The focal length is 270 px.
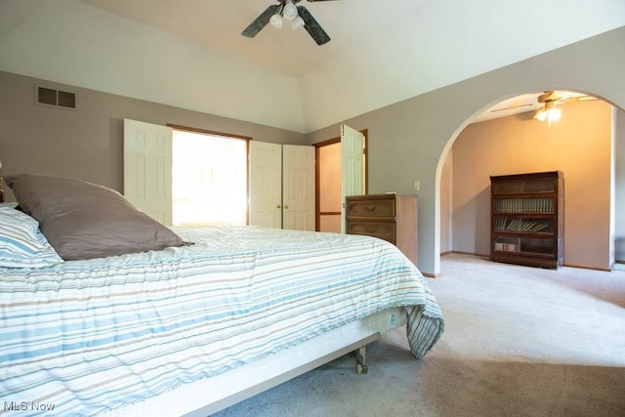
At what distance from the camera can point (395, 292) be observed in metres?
1.49

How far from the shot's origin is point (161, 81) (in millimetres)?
3705

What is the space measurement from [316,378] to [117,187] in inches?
140

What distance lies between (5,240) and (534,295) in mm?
3863

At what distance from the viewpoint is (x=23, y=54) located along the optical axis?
9.61 feet

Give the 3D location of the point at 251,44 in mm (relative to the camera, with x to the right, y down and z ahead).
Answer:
(-807, -2170, 3598)

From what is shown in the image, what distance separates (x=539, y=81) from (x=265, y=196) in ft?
12.7

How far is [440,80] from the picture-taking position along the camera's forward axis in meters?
3.39

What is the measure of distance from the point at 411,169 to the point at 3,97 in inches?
190

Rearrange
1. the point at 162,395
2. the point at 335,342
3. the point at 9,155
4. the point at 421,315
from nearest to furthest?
1. the point at 162,395
2. the point at 335,342
3. the point at 421,315
4. the point at 9,155

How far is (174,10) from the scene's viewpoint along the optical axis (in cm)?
296

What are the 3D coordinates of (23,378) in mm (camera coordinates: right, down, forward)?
(-663, 391, 625)

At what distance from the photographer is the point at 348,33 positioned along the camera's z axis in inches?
132

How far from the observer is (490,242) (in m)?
4.89

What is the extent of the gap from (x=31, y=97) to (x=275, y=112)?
123 inches

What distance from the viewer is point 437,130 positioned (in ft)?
11.5

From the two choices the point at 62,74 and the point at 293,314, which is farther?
the point at 62,74

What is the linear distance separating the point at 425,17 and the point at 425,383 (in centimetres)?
335

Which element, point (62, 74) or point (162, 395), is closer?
point (162, 395)

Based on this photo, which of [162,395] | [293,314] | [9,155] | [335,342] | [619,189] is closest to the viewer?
[162,395]

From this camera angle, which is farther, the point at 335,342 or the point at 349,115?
the point at 349,115

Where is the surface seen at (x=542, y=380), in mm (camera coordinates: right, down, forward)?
(1209, 904, 1431)

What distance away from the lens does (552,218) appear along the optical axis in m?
4.22
